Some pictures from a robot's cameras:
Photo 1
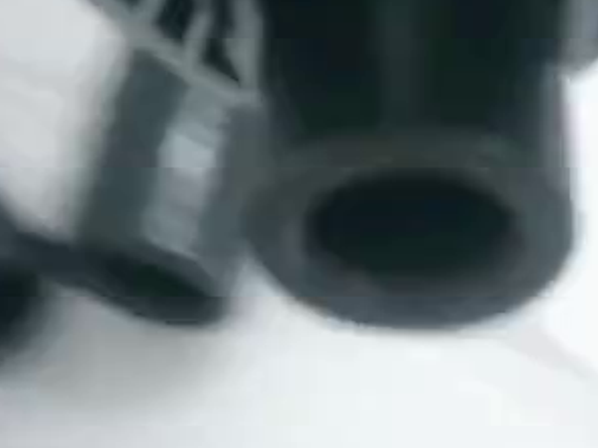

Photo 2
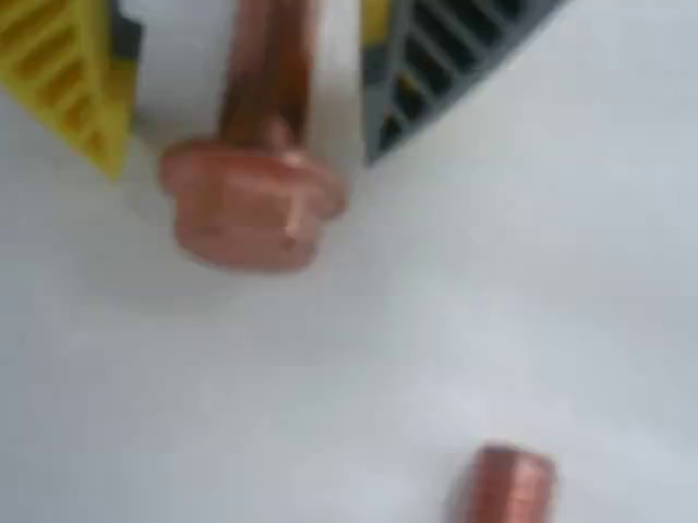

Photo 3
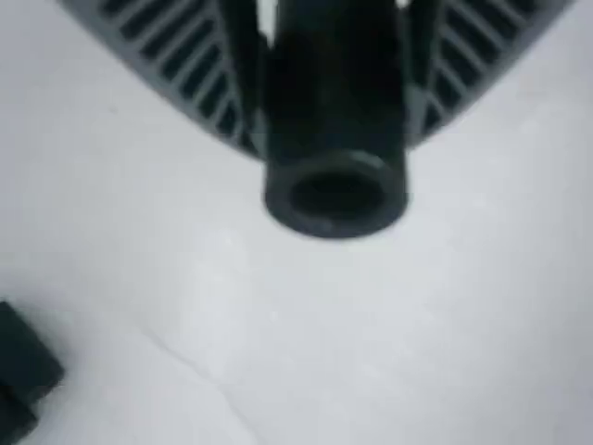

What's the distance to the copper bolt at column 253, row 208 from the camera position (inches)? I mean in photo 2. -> 4.0
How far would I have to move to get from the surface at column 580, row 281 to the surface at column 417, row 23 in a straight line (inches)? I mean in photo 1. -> 4.2
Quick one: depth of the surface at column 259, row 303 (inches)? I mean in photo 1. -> 7.6
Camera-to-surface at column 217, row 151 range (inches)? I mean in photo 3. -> 11.7
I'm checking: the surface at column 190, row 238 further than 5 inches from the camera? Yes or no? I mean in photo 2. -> no
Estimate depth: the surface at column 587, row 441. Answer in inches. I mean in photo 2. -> 5.7
